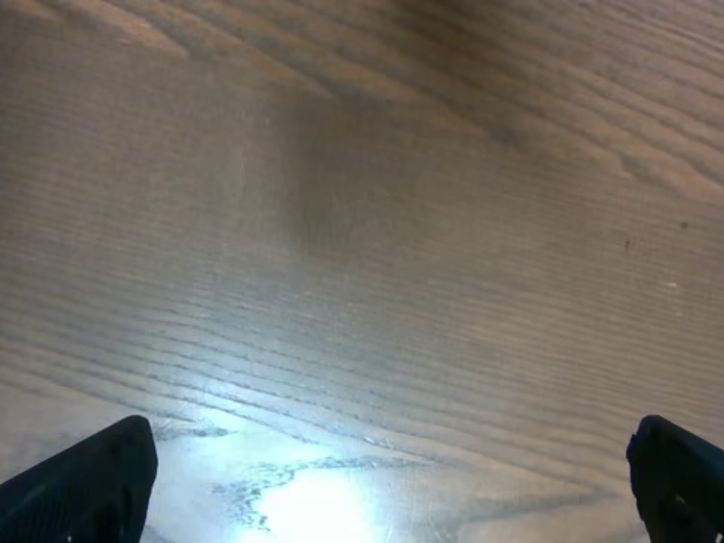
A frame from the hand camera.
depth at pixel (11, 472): 25.4 cm
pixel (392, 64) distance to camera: 26.1 cm
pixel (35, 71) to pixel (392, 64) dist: 17.7 cm
